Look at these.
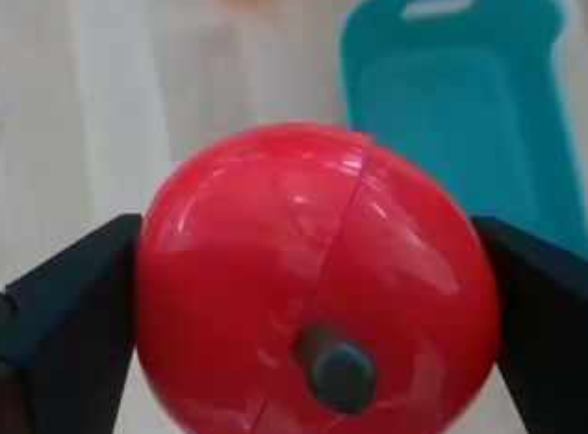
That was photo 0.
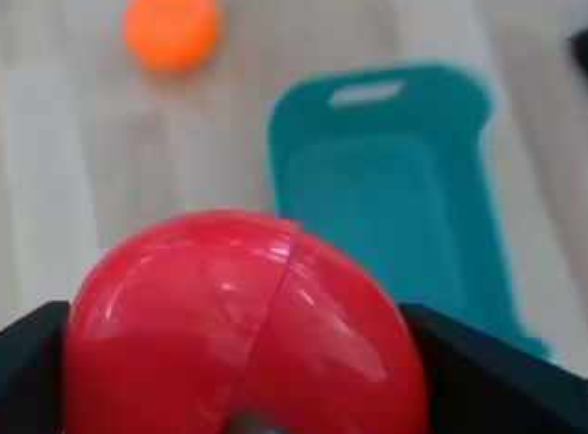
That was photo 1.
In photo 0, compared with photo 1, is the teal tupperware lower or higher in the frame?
higher
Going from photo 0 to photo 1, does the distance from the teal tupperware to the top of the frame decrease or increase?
increase
